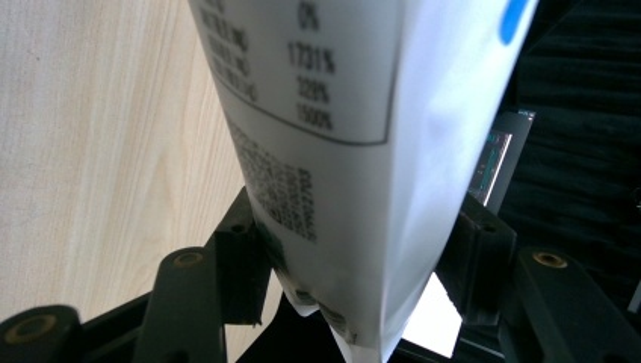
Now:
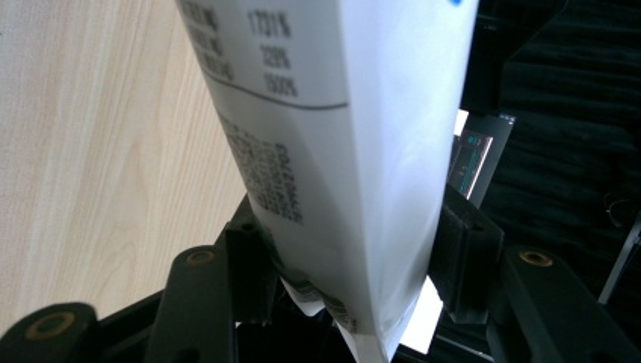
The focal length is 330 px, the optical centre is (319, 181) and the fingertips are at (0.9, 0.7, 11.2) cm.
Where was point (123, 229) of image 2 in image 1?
[151, 241]
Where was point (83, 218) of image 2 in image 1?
[115, 233]
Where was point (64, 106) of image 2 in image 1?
[96, 125]
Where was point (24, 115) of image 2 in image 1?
[61, 136]
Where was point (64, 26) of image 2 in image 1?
[95, 47]
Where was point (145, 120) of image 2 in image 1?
[171, 133]
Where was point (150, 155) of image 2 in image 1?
[176, 167]
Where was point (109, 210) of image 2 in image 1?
[139, 225]
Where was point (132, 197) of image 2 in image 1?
[160, 210]
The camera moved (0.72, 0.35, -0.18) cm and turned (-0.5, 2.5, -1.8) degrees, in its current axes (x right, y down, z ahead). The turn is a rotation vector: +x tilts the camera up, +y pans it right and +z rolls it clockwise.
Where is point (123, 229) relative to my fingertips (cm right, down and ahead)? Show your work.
Match in image 1: (151, 241)
Lens distortion: small
With the camera's turn undone = (151, 241) rotated by (0.5, -2.5, 1.8) degrees = (131, 234)
Disparity in x = 131 - 123 = 8 px, too small to triangulate
Estimated depth ≈ 22.5 cm
Right of the camera = (x - centre x) · depth / focal length = (123 - 319) · 22.5 / 330 = -13.4 cm
Down from the camera = (y - centre y) · depth / focal length = (229 - 181) · 22.5 / 330 = 3.3 cm
Offset = (right, down, depth) - fingertips = (-13.4, 3.3, 22.5) - (0.9, 0.7, 11.2) = (-14.3, 2.6, 11.3) cm
Would the fingertips close on that exact spot? no
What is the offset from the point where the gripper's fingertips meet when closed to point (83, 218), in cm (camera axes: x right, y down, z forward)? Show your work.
Match in image 1: (115, 233)
Lens distortion: small
With the camera's turn undone = (115, 233) rotated by (0.5, -2.5, 1.8) degrees = (93, 225)
Disparity in x = 93 - 83 = 10 px
Pixels from centre = 93 - 319 = -226 px
Depth = (focal length · move right - pixels from centre · move ahead) / disparity = (330 · 0.72 - (-226) · (-0.18)) / 10 = (237.6 - 40.68) / 10 = 196.92 / 10 = 19.7 cm
Right of the camera ≈ -14.3 cm
Down from the camera ≈ 2.3 cm
Offset = (right, down, depth) - fingertips = (-14.3, 2.3, 19.7) - (0.9, 0.7, 11.2) = (-15.2, 1.6, 8.5) cm
Would the fingertips close on that exact spot? no
